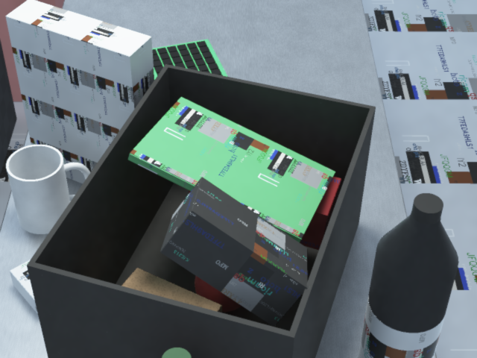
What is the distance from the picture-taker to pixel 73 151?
4.306ft

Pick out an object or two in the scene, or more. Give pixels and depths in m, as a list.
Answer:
- bottle (410, 286): 0.901 m
- mug (41, 193): 1.219 m

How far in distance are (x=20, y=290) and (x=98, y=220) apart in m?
0.184

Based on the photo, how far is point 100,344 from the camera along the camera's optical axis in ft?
3.244

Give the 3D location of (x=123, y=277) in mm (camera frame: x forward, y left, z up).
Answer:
(1207, 161, -138)

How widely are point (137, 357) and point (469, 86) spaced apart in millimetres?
2110

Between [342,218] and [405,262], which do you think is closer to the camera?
[405,262]

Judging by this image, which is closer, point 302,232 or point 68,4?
point 302,232

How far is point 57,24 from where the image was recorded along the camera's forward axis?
1.184 m

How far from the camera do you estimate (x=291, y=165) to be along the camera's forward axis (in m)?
1.124

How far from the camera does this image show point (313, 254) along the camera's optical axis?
1243mm

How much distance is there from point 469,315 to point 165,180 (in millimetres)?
1113

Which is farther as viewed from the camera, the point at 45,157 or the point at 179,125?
the point at 45,157

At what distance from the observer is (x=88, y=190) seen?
1.034 m

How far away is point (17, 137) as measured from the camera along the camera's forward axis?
2618 millimetres

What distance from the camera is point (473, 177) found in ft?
8.214

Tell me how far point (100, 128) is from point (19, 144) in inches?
56.05

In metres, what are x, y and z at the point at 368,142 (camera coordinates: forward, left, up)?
(1.160, -0.175, 0.049)
